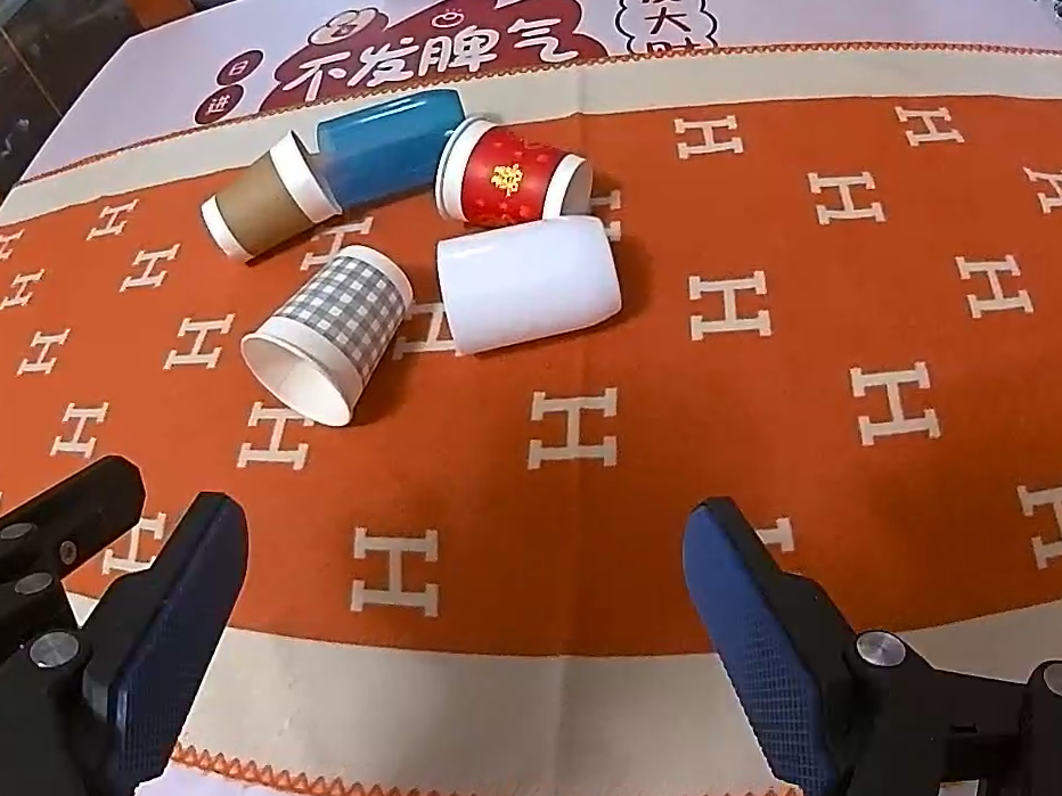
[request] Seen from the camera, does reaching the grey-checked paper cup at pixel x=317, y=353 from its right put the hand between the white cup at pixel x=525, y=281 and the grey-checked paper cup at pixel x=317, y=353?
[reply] Yes.
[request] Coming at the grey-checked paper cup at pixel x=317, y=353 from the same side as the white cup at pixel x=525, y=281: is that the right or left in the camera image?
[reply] Right.
